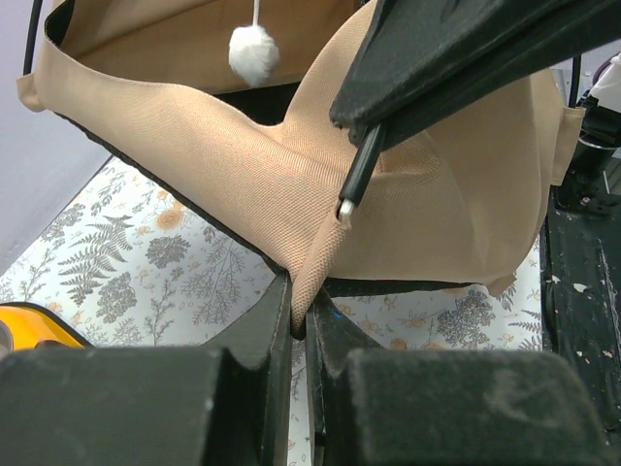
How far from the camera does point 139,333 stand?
46.8 cm

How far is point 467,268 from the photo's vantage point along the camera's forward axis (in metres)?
0.222

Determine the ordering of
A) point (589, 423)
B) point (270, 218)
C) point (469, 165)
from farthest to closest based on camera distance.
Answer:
point (469, 165) > point (270, 218) > point (589, 423)

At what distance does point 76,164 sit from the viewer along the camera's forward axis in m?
0.637

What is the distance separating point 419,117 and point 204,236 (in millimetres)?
488

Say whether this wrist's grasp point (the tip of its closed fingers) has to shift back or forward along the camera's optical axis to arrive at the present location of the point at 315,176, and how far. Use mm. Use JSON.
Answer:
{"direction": "back", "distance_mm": 20}

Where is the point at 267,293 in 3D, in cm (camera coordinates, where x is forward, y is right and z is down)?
(11.8, -1.1, 1.8)

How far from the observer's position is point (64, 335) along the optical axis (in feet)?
1.508

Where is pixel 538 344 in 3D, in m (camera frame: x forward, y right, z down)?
(0.430, 0.269, 0.123)

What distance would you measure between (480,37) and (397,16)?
26 mm

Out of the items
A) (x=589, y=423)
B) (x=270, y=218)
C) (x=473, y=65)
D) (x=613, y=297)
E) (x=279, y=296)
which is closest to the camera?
(x=589, y=423)

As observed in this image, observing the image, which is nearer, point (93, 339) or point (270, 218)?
point (270, 218)

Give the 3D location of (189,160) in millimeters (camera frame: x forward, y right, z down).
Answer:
(165, -49, -33)

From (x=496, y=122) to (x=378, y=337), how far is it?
13.02 inches

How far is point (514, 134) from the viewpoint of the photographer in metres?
0.173

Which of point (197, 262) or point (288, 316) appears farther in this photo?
point (197, 262)

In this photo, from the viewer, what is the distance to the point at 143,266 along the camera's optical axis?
1.734 feet

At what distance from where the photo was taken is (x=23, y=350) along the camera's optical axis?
3.4 cm

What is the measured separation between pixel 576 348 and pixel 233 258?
43.1cm

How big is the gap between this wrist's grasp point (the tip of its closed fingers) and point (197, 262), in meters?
0.406

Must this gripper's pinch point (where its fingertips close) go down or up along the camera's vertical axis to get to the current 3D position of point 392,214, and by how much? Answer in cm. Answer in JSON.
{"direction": "up", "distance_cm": 2.6}

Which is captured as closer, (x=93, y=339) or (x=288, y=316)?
(x=288, y=316)

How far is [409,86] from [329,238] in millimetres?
45

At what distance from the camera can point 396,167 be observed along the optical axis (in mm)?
134

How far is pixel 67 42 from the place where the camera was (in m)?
0.277

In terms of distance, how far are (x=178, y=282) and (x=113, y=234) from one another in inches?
5.78

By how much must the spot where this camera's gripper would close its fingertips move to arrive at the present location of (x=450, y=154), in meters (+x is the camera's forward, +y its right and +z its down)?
(0.004, 0.061, -0.051)
